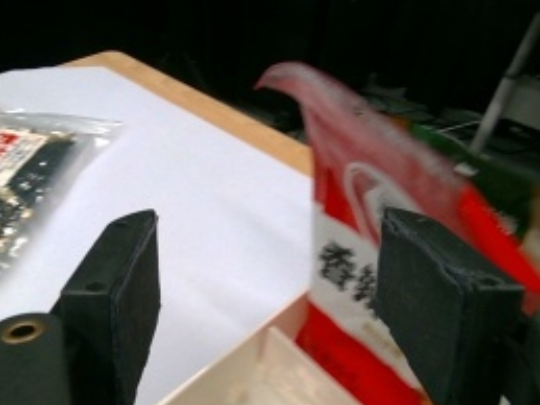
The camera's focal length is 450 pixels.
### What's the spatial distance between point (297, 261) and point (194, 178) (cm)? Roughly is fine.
15 centimetres

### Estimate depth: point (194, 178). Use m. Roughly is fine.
0.48 metres

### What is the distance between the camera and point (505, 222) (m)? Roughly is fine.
0.23 metres

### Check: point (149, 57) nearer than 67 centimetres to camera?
no

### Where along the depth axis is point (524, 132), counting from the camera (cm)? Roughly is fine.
197 centimetres

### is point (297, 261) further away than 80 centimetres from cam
no

